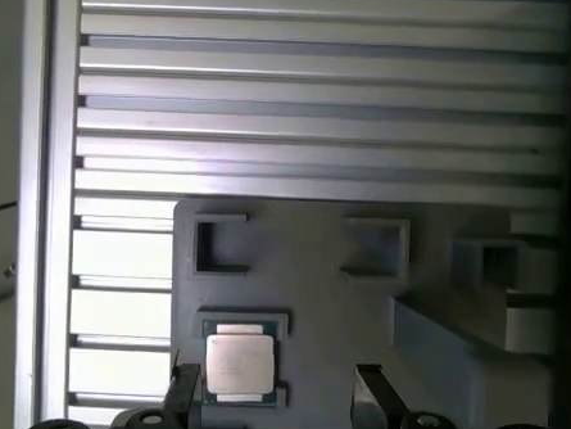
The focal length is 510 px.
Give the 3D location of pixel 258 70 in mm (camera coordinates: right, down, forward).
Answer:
(-18, -93, 331)

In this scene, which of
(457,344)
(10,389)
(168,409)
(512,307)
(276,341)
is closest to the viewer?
(168,409)

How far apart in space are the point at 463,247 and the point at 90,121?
248 millimetres

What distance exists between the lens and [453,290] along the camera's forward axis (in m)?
0.336

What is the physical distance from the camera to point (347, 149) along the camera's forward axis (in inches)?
13.21

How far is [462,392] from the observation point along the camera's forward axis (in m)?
0.209

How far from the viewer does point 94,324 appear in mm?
325

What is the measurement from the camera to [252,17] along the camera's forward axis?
33.0 cm

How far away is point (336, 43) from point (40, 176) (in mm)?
212

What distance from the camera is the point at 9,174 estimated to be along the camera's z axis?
1134mm

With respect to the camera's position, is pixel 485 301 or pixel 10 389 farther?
pixel 10 389

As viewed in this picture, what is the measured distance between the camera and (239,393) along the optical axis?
31.3cm

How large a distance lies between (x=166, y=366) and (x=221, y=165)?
0.138 metres

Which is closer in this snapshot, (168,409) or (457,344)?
(168,409)

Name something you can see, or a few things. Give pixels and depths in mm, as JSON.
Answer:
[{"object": "cpu", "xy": [240, 365], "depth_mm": 311}]

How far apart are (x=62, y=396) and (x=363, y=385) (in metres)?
0.257

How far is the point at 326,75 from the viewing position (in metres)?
0.334

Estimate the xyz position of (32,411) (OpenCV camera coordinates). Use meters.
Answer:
(-0.169, 0.132, 0.320)
